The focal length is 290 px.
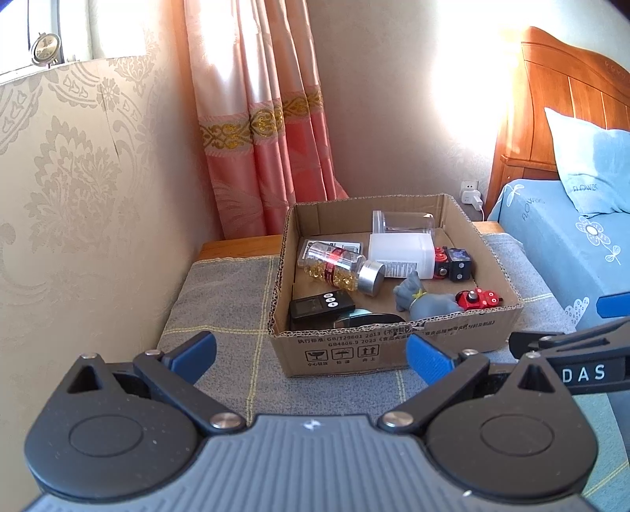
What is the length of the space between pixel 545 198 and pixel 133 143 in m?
1.136

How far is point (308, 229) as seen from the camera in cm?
46.1

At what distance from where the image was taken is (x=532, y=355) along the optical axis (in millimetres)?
77

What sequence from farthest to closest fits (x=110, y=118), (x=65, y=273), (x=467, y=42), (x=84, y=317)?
1. (x=467, y=42)
2. (x=110, y=118)
3. (x=84, y=317)
4. (x=65, y=273)

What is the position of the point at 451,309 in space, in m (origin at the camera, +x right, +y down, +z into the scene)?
(0.141, 0.045, 0.270)

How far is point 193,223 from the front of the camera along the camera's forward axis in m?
0.503

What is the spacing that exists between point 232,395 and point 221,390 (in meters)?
0.014

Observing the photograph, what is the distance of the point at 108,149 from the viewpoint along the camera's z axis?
0.267m

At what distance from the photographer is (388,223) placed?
39.8cm

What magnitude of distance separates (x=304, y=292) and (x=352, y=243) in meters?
0.129

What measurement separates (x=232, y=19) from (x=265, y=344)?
496 millimetres

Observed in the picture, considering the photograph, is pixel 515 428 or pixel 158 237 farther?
pixel 158 237

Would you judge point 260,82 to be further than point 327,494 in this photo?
Yes

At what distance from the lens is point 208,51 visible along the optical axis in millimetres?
377

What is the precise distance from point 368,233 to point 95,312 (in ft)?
1.316

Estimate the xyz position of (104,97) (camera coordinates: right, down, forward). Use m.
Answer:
(-0.245, -0.198, 0.240)

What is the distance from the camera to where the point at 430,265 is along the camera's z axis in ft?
1.101

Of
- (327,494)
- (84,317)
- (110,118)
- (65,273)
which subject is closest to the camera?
(327,494)

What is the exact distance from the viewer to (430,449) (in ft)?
0.157

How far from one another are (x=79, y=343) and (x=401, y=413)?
11.70 inches

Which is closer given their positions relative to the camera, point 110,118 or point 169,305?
point 110,118

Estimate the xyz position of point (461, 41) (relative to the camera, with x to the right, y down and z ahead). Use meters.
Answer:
(0.559, -0.829, 0.747)

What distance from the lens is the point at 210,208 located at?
0.574 metres
